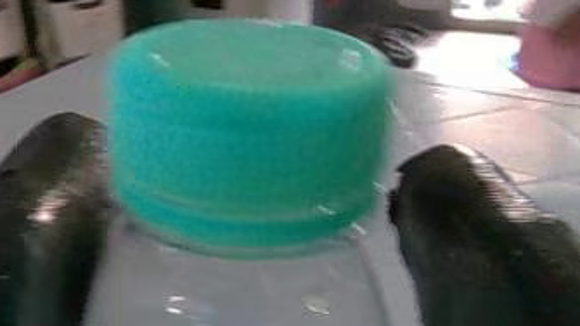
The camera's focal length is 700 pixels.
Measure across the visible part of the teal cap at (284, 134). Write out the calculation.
Actual span ≈ 3.0 cm
Edge pixels: (109, 134), (385, 134)
Apparent span = 385 - 109 = 276 px
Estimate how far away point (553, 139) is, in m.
0.51
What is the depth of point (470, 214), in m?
0.08
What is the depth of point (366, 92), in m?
0.07
